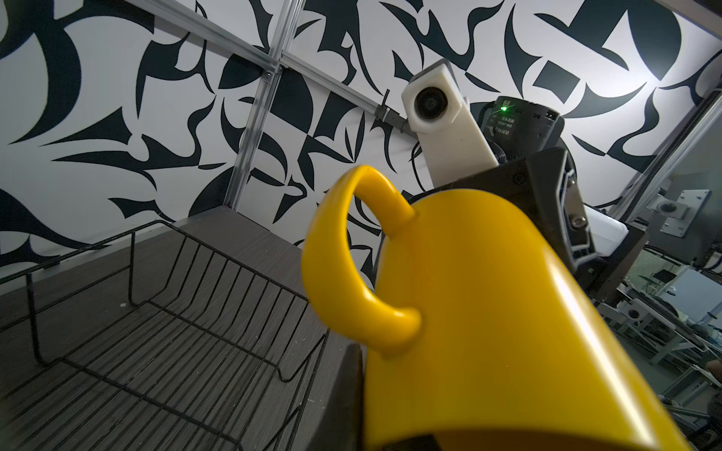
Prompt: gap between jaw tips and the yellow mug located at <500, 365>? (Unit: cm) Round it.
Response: It measures 5 cm.

